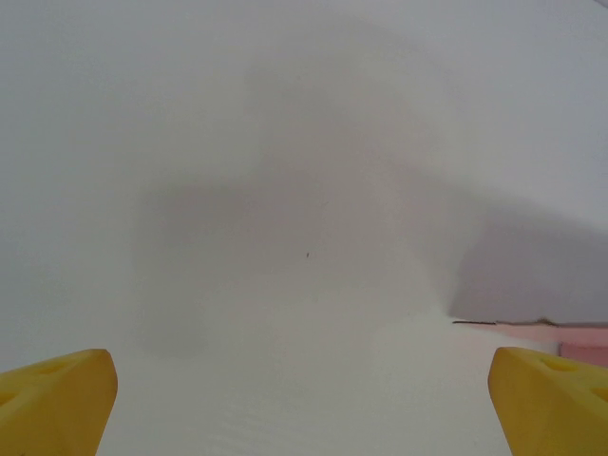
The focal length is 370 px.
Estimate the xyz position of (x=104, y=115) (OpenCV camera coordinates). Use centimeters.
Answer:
(-9.7, -5.6, 18.4)

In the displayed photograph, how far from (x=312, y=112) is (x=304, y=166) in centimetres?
3.5

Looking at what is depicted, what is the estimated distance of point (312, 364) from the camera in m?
0.182

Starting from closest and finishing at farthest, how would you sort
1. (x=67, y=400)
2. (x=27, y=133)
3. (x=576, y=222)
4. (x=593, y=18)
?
(x=67, y=400) < (x=27, y=133) < (x=576, y=222) < (x=593, y=18)

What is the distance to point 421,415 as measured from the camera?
0.627 feet

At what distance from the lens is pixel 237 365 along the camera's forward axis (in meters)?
0.172

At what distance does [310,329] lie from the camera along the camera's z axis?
0.611 ft

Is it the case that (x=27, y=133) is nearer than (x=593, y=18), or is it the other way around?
(x=27, y=133)

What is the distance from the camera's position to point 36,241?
0.162 meters

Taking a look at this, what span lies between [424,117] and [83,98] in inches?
7.78

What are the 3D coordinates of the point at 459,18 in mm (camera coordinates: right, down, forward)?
(119, -156, 276)

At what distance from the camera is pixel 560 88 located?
28.8 cm

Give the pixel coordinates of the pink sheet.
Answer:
(575, 332)

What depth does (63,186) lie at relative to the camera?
170 millimetres

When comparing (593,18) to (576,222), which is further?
(593,18)

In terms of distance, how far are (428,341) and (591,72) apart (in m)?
0.275

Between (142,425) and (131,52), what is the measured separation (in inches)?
7.18

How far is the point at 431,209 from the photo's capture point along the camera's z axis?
22.5cm
